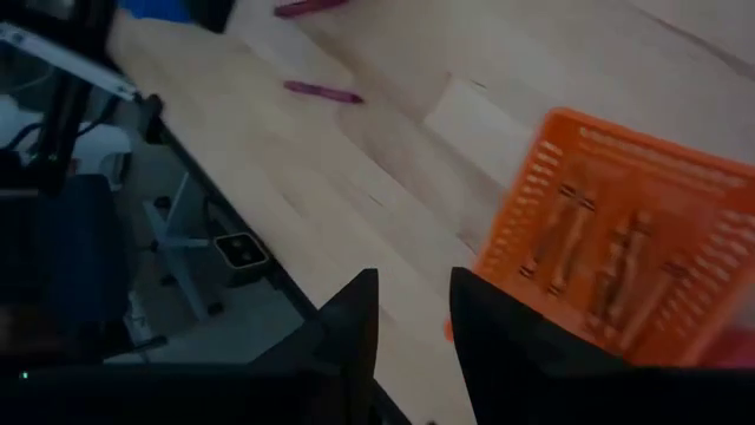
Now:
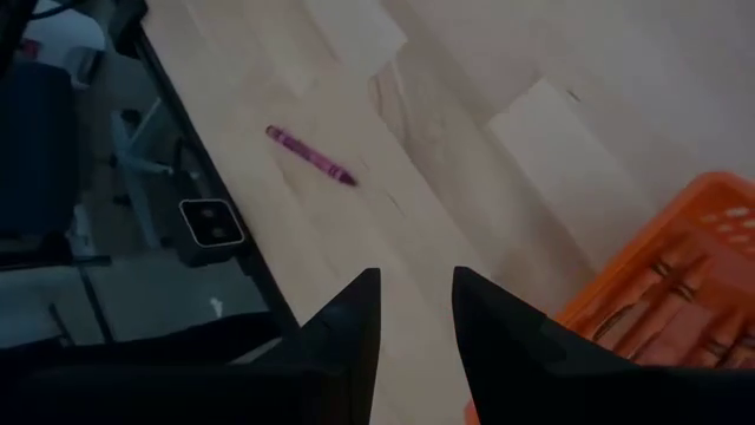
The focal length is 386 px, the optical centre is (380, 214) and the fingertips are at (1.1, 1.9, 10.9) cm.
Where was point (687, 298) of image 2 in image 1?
[590, 207]
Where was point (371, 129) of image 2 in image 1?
[344, 148]
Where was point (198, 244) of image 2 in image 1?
[232, 267]
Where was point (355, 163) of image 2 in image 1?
[339, 177]
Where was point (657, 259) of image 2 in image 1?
[562, 185]
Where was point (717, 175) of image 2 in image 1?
[556, 109]
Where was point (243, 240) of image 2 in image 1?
[267, 259]
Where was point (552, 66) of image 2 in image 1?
[459, 67]
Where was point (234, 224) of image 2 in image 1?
[258, 249]
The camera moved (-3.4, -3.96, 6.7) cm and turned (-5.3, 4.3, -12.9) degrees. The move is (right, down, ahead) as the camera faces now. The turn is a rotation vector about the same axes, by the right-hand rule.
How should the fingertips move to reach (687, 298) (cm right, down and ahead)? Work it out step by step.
In image 1: (590, 207)
Lens distortion: small
Without the rotation = (590, 207) rotated by (5.3, -4.3, 12.9) degrees = (555, 215)
Parallax in x = 555 - 687 = -132 px
Pixels from centre = 555 - 380 = 175 px
Depth = (focal length × move right - pixels from centre × move ahead) / parallax = (386 × (-3.4) - 175 × 6.7) / (-132) = (-1312.4 - 1172.5) / (-132) = -2484.9 / (-132) = 18.8 cm
Right of the camera ≈ 15.2 cm
Down from the camera ≈ 4.1 cm
Offset = (right, down, depth) - fingertips = (15.2, 4.1, 18.8) - (1.1, 1.9, 10.9) = (14.1, 2.2, 7.9) cm
If I closed now, would that point be between the fingertips? no
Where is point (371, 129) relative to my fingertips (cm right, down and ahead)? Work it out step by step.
In image 1: (344, 148)
Lens distortion: small
Without the rotation = (344, 148) rotated by (5.3, -4.3, 12.9) degrees = (334, 100)
Parallax in x = 334 - 371 = -37 px
Pixels from centre = 334 - 380 = -46 px
Depth = (focal length × move right - pixels from centre × move ahead) / parallax = (386 × (-3.4) - (-46) × 6.7) / (-37) = (-1312.4 - (-308.2)) / (-37) = -1004.2 / (-37) = 27.1 cm
Right of the camera = (x - centre x) × depth / focal length = (371 - 380) × 27.1 / 386 = -0.6 cm
Down from the camera = (y - centre y) × depth / focal length = (129 - 214) × 27.1 / 386 = -6.0 cm
Offset = (right, down, depth) - fingertips = (-0.6, -6.0, 27.1) - (1.1, 1.9, 10.9) = (-1.7, -7.9, 16.2) cm
If I closed now, would that point be between the fingertips? no
